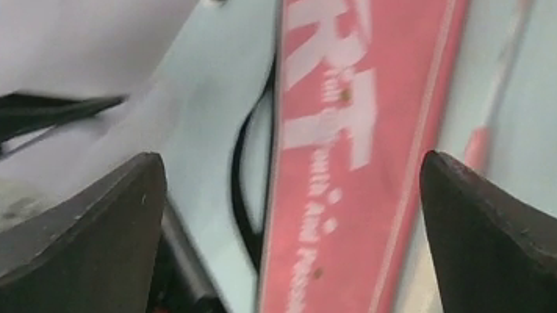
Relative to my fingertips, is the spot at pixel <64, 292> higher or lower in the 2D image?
lower

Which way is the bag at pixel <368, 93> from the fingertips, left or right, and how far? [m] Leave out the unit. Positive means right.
+0.06

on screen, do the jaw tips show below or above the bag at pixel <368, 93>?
below

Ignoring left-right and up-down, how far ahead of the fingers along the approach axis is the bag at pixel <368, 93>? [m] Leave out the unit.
0.24

